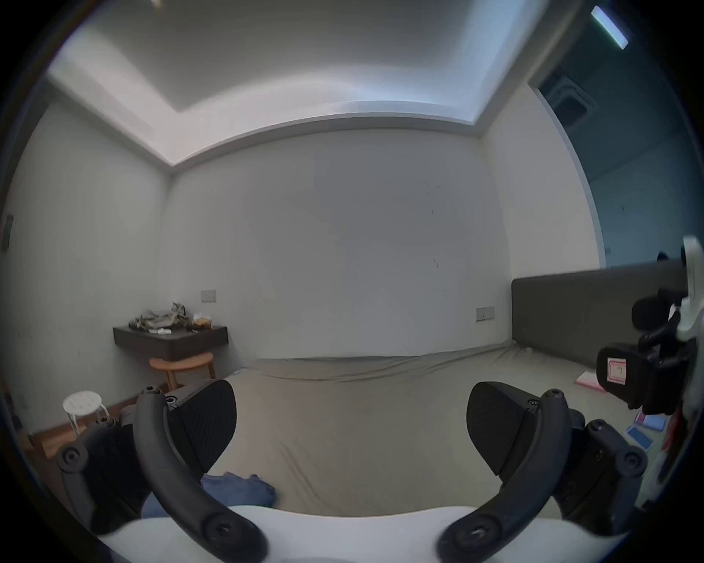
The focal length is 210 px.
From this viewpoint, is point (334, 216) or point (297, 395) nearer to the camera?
point (297, 395)

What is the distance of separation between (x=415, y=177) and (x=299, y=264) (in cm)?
110.2

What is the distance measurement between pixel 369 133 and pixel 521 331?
197.9 cm

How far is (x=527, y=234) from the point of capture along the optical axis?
1122 mm

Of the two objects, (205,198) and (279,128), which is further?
(205,198)

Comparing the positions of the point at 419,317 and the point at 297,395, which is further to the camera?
the point at 419,317

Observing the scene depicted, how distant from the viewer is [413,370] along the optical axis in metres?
1.099

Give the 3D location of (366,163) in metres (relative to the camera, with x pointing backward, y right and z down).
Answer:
(-1.458, 0.112, -0.929)

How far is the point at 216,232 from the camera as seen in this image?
149.7cm

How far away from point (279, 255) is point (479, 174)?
1766mm

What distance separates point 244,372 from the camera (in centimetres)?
112.1

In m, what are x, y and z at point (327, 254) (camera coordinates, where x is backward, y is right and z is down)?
(-1.439, -0.171, -0.193)

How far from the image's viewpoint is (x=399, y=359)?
1306 mm

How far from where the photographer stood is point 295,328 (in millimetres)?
1427

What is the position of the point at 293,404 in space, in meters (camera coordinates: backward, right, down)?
(-0.779, -0.257, 0.530)

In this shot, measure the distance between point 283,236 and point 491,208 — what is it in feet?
5.486

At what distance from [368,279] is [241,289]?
96.7 centimetres

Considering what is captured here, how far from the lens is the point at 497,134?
116.8 cm

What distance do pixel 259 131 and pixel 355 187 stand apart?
101.3 cm

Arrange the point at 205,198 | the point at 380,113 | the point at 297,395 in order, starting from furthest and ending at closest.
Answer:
the point at 205,198, the point at 380,113, the point at 297,395

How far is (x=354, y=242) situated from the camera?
1.434m

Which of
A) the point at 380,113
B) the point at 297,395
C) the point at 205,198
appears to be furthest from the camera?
the point at 205,198

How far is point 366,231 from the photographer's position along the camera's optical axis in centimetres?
143.3
